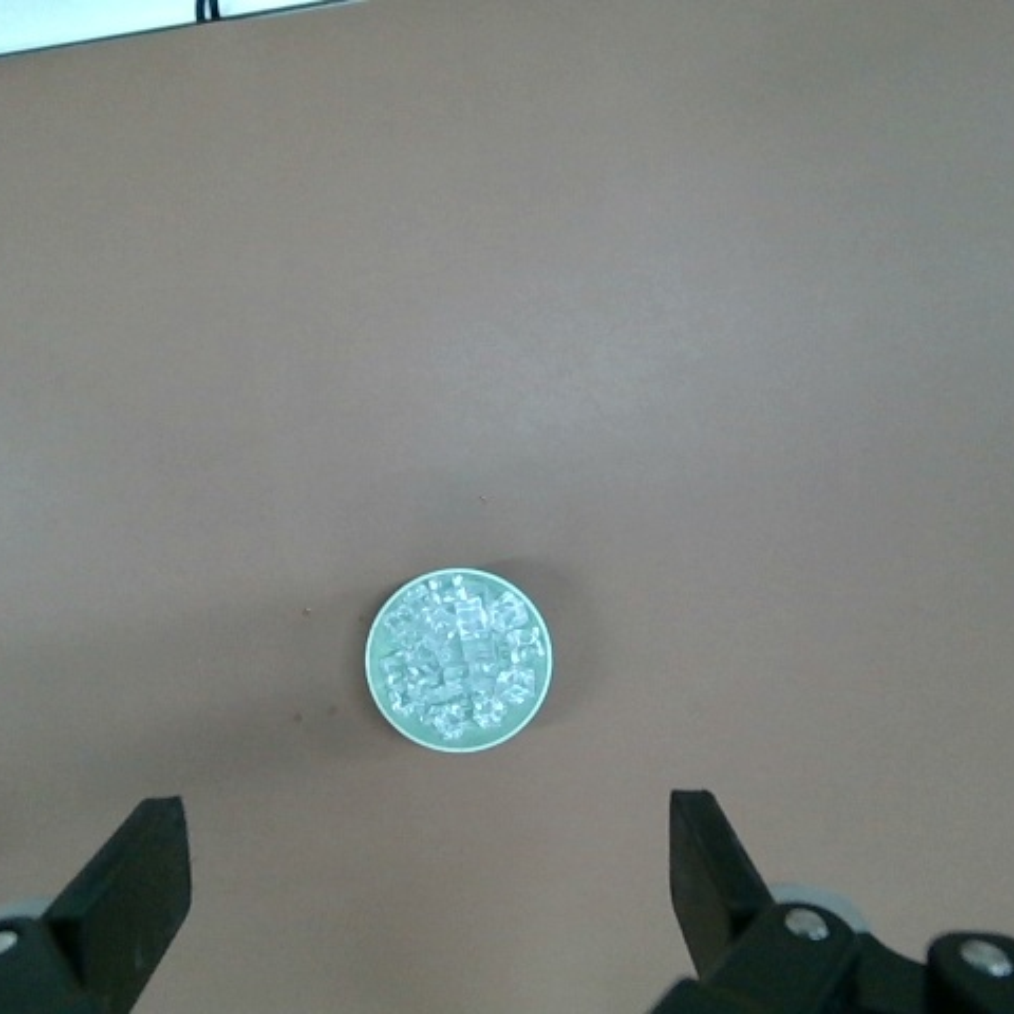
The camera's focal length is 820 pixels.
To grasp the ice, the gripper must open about 11.6 cm.
